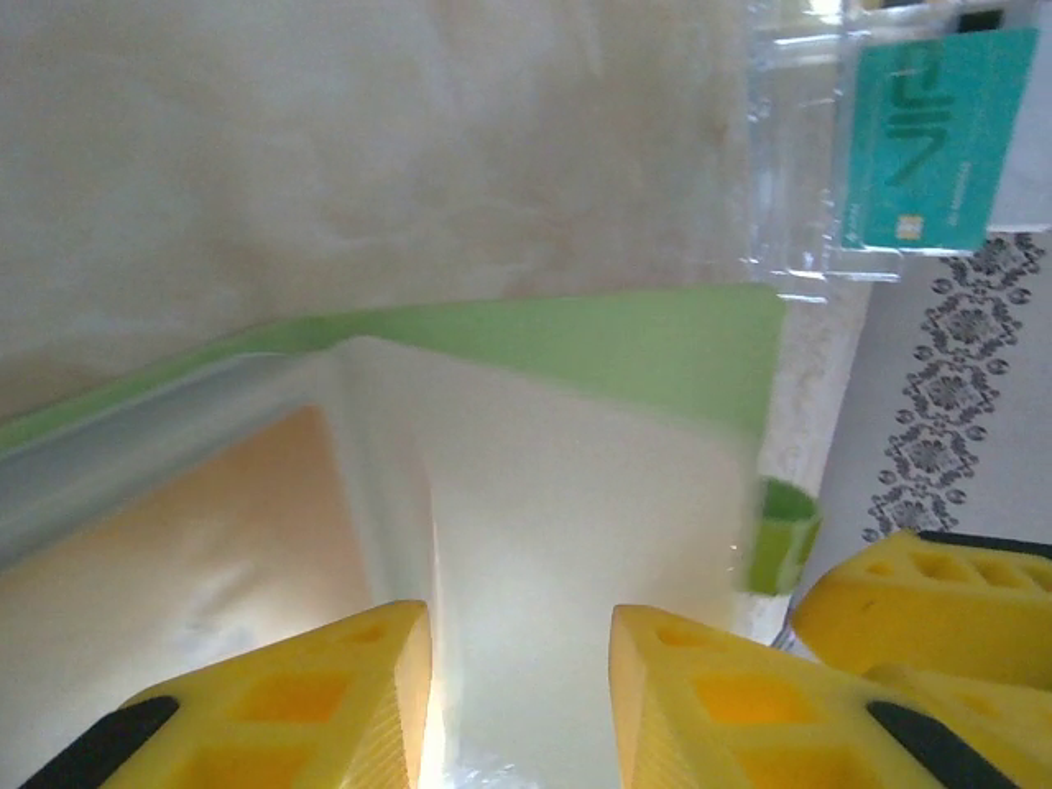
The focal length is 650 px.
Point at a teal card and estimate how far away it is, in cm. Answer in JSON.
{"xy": [937, 102], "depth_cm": 23.7}
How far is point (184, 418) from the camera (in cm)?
9.5
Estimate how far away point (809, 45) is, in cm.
23.2
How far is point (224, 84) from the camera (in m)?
0.09
